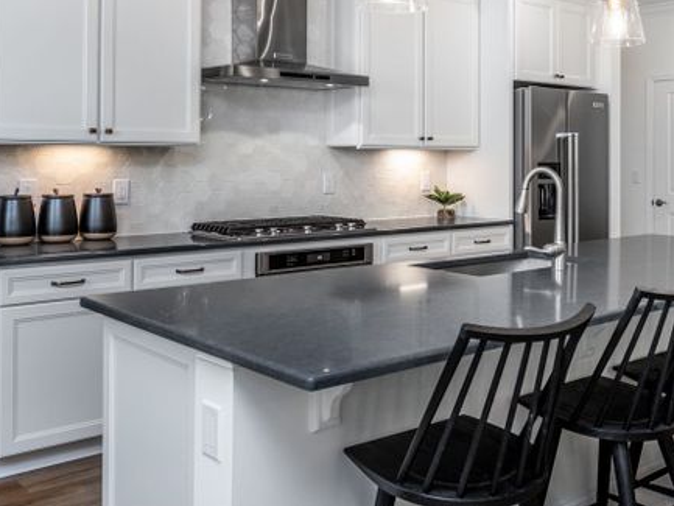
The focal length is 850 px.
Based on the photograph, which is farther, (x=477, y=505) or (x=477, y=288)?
(x=477, y=288)

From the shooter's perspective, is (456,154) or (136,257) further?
(456,154)

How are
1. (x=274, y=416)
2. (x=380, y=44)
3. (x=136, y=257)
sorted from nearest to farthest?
1. (x=274, y=416)
2. (x=136, y=257)
3. (x=380, y=44)

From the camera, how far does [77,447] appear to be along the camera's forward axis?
382 centimetres

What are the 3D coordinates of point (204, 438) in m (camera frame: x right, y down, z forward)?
(-0.29, 0.41, 1.99)

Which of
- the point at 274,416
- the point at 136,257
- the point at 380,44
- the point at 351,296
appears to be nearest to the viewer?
the point at 274,416

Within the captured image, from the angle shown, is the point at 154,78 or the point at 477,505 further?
the point at 154,78

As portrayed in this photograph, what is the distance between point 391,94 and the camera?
5010 millimetres

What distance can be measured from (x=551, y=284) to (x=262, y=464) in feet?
3.74

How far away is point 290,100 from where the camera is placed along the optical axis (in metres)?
4.93

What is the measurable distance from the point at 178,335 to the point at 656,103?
19.8 ft

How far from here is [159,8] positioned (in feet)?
13.2

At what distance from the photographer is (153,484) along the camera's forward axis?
2.27 metres

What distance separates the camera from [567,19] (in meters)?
5.46

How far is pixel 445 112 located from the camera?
5.25 meters

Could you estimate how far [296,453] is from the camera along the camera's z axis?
2.02 m

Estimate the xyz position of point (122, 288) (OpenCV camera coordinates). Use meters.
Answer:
(-0.90, 0.14, 3.73)

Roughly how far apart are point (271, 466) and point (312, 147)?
3.26 metres

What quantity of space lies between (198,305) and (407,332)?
2.03ft

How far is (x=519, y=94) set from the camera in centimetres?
518

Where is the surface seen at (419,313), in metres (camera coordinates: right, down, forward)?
(0.21, 0.15, 2.18)

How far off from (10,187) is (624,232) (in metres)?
5.22

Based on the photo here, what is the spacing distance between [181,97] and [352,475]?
253 cm
